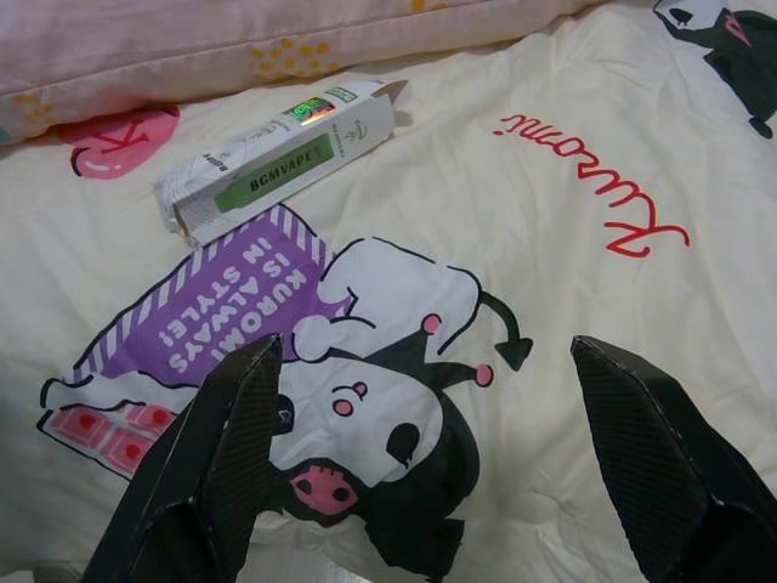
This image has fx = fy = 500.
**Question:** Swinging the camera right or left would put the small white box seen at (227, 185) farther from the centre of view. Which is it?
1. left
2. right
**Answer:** 2

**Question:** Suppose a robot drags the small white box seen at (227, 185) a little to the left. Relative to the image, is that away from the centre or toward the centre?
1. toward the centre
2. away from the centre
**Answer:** 2

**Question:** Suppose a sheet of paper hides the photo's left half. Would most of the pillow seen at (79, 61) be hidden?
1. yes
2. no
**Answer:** 1

